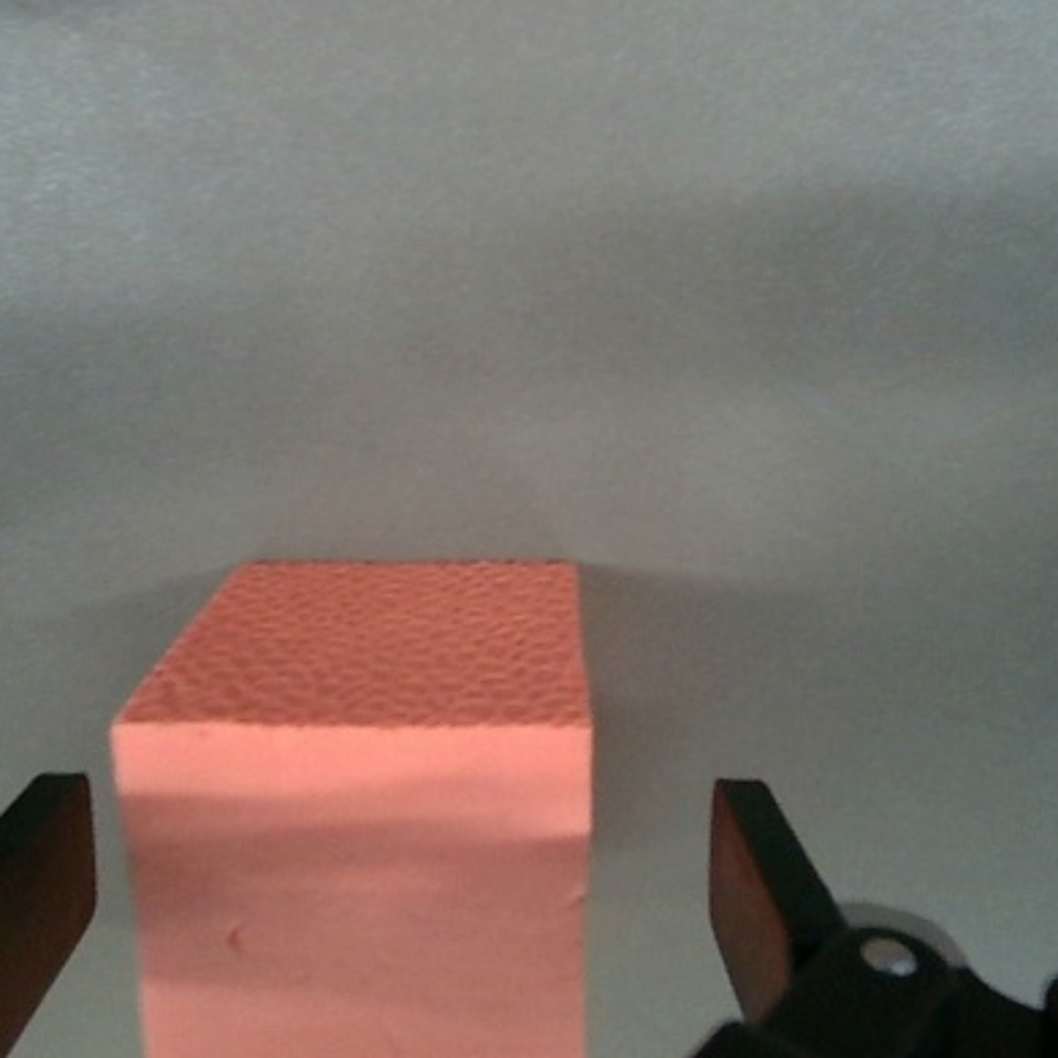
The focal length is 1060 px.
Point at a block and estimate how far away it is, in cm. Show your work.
Location: (354, 755)
Edge pixels: (126, 821), (590, 821)
Size in pixels = 590 - 126 = 464 px
Physical size ≈ 5.9 cm
Depth = focal length × physical size / size in pixels = 1060 × 5.9 / 464 = 13.5 cm
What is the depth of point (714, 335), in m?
0.174
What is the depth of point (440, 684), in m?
0.139
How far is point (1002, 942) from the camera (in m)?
0.197
